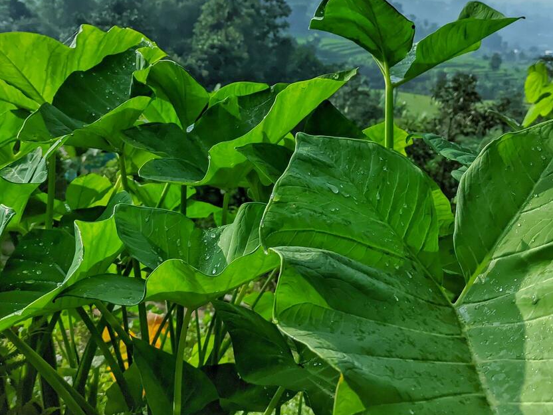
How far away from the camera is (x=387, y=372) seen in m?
0.22

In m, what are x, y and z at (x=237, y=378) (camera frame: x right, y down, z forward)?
(-0.03, 0.13, 0.45)

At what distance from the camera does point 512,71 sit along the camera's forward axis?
5657mm

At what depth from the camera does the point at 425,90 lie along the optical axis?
184 inches

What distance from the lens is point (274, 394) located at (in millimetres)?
403

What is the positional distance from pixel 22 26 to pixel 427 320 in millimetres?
4651

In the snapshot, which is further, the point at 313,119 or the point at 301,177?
the point at 313,119

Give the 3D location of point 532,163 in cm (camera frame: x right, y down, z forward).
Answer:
(13, -2, 29)

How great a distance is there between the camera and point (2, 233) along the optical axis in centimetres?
30

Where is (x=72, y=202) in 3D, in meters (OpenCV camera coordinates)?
(-0.23, -0.01, 0.64)

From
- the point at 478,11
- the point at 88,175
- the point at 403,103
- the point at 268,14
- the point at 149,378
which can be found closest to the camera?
the point at 149,378

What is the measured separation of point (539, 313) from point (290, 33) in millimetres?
5359

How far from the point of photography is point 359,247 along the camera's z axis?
293 mm

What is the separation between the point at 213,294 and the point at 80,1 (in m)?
5.01

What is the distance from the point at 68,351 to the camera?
0.56 meters

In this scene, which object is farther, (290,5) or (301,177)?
(290,5)

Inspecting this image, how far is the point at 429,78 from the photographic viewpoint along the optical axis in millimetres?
4898

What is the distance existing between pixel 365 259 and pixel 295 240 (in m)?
0.04

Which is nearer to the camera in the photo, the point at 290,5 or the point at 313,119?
the point at 313,119

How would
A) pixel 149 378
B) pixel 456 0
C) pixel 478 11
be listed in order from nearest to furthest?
pixel 149 378
pixel 478 11
pixel 456 0

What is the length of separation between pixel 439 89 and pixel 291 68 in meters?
1.87

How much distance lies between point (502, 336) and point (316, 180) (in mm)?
115

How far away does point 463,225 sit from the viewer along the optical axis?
0.30 metres
